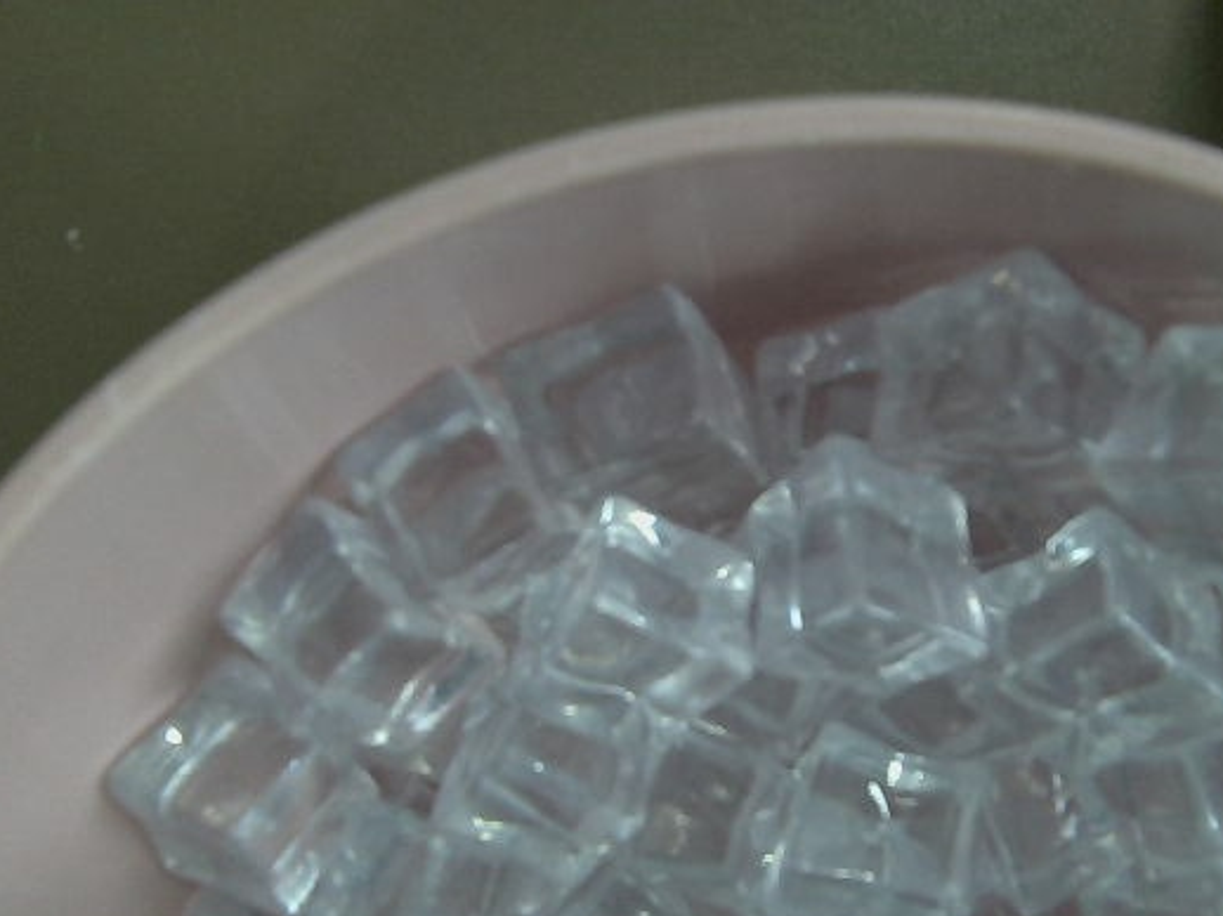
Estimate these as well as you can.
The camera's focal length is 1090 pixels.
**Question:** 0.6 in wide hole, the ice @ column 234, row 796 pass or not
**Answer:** no

